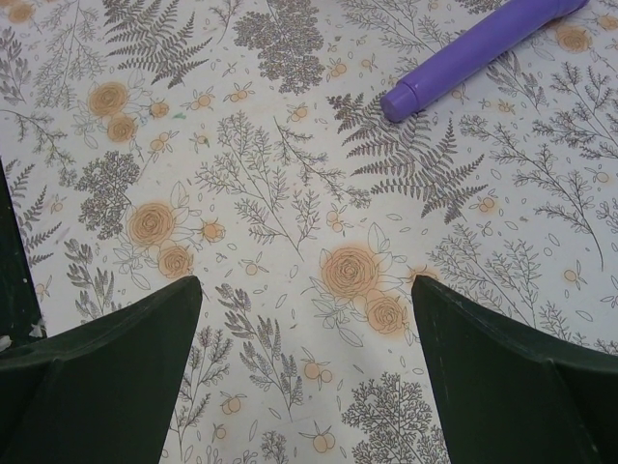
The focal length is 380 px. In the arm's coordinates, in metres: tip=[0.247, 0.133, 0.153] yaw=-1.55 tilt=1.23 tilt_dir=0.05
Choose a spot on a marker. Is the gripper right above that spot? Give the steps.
Marker: pixel (518, 18)
Where the gripper would land: (321, 329)
Error right in the picture ≈ 0.169 m
Error up in the picture ≈ 0.249 m
Picture right, in the arm's axes = (cos(yaw), sin(yaw)) = (cos(-1.55), sin(-1.55)) = (0.021, -1.000)
Picture up, in the arm's axes = (-sin(yaw), cos(yaw)) = (1.000, 0.021)
Move = error right · picture right + error up · picture up = 0.169 · (0.021, -1.000) + 0.249 · (1.000, 0.021) = (0.253, -0.164) m
Target = tip + move = (0.247, 0.133) + (0.253, -0.164) = (0.500, -0.031) m
Length of the move = √(0.253² + (-0.164)²) = 0.302 m
Lined up (within 0.02 m)? 0.302 ≥ 0.02, so no
